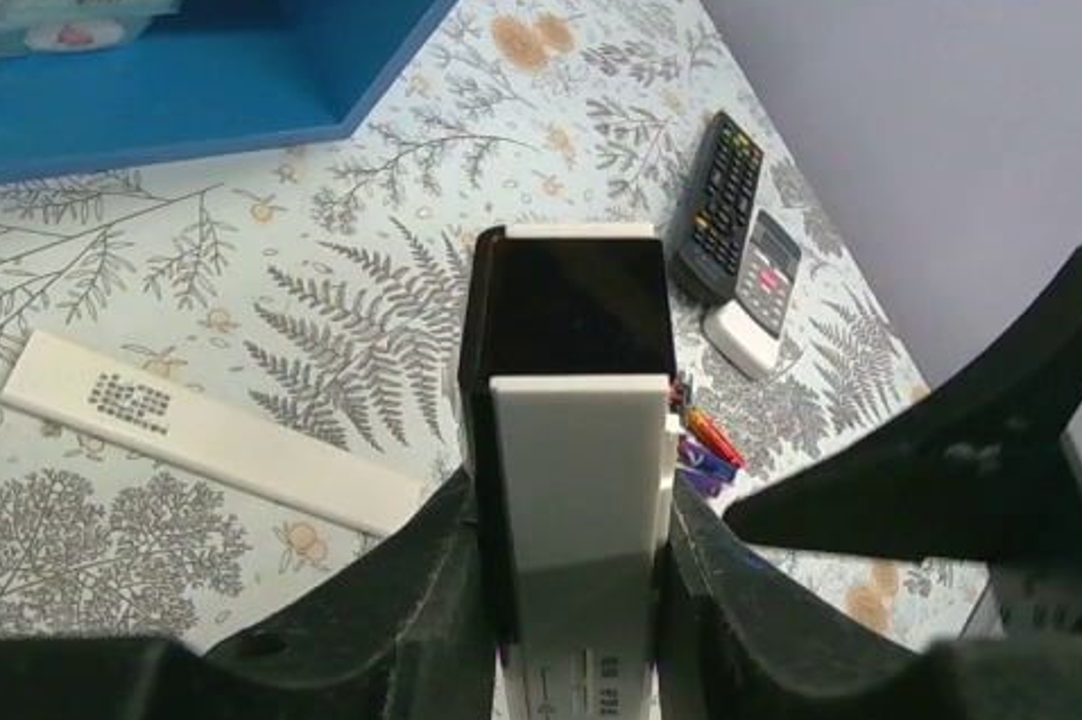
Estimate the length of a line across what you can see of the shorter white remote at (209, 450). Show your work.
True span: about 2.6 cm
Endpoints: (201, 475), (226, 407)
Span in pixels = sqrt((226 - 201)^2 + (475 - 407)^2) = 72 px
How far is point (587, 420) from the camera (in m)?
0.092
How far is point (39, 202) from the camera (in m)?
0.314
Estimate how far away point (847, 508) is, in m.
0.245
